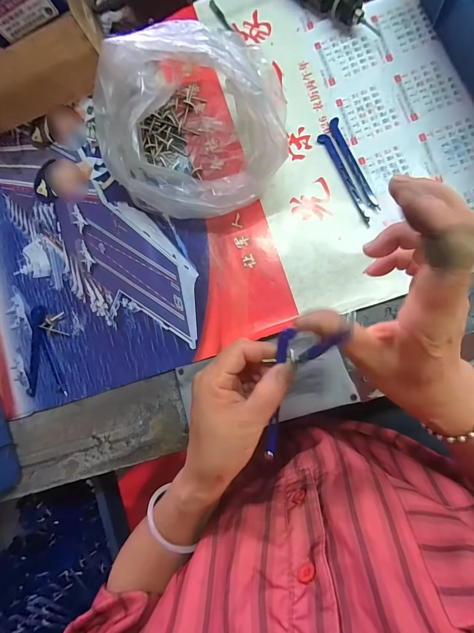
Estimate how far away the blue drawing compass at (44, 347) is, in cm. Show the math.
Endpoints: (34, 307), (34, 397)
True size ≈ 12.1 cm
Apparent size = 397 - 307 = 90 px
Focal length ≈ 300 px
Distance = focal length × true size / apparent size = 300 × 12.1 / 90 = 40.3 cm
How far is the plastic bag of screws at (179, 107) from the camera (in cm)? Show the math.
Endpoints: (190, 19), (190, 218)
True size ≈ 22.1 cm
Apparent size = 218 - 19 = 199 px
Distance = focal length × true size / apparent size = 300 × 22.1 / 199 = 33.3 cm
